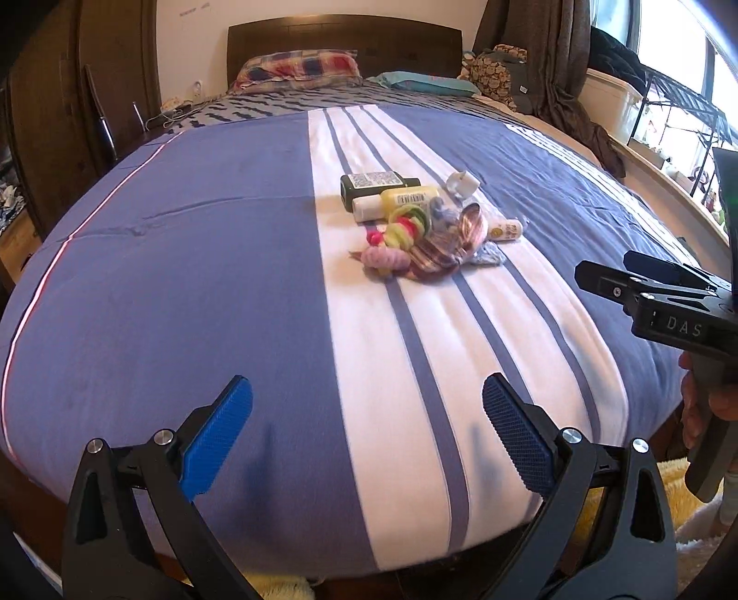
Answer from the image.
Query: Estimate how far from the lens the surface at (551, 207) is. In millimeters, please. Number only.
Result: 311
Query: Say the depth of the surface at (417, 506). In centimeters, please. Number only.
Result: 10.9
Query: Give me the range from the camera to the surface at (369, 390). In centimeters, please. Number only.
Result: 14.6
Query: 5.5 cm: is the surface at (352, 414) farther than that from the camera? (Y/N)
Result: Y
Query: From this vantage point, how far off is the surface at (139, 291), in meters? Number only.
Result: 0.185
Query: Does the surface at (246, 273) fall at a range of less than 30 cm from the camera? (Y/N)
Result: Y
